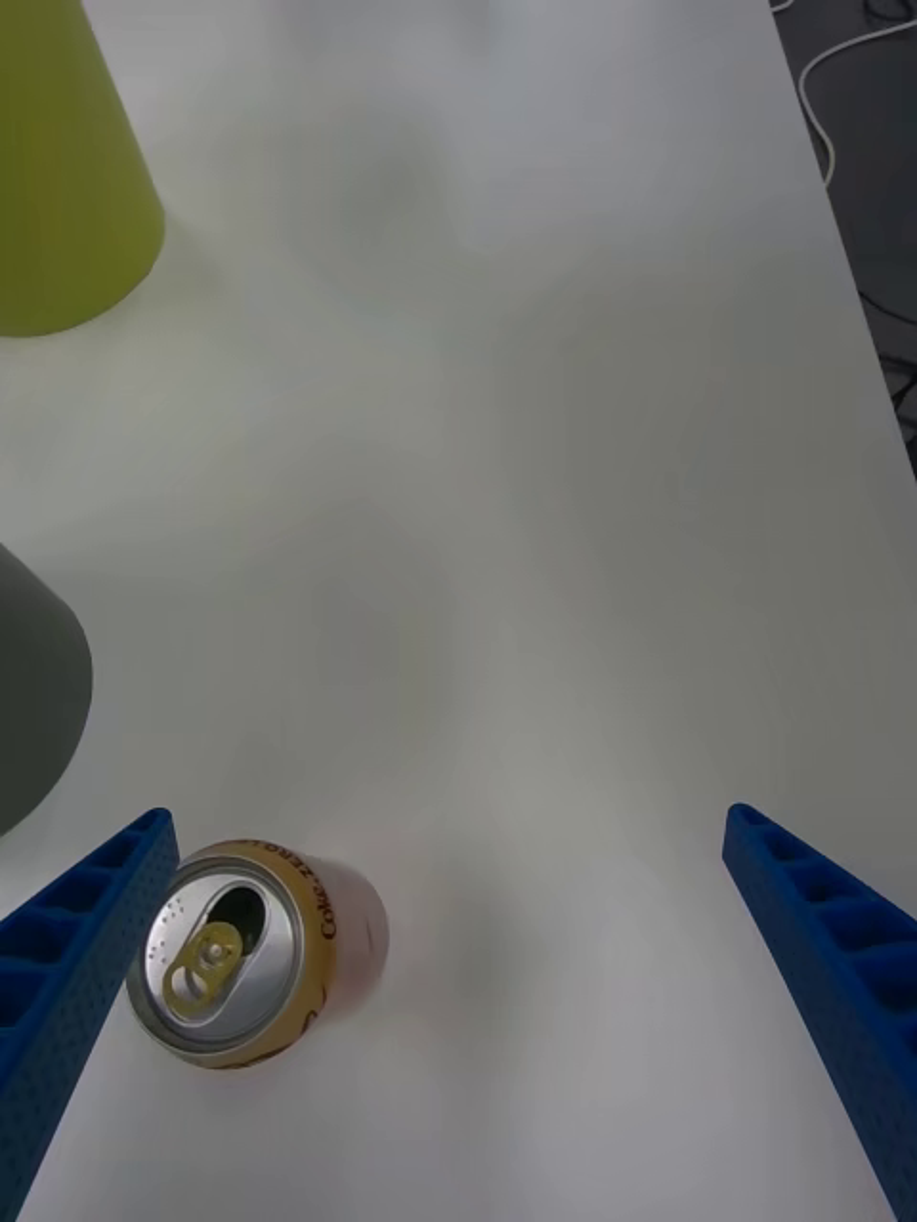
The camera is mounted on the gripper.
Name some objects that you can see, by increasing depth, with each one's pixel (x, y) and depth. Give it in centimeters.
gold soda can: [255, 942], 21.8 cm
yellow-green cup: [81, 210], 42.8 cm

